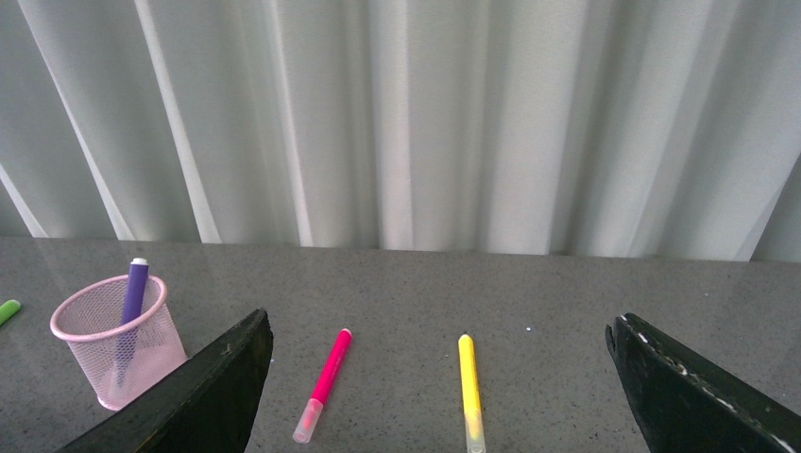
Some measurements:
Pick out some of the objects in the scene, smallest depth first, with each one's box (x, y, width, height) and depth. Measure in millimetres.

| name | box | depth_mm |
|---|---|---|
| pink mesh cup | [50, 276, 137, 135] | 378 |
| pink marker | [293, 328, 59, 116] | 378 |
| yellow marker | [458, 334, 28, 119] | 385 |
| purple marker | [111, 258, 37, 139] | 391 |

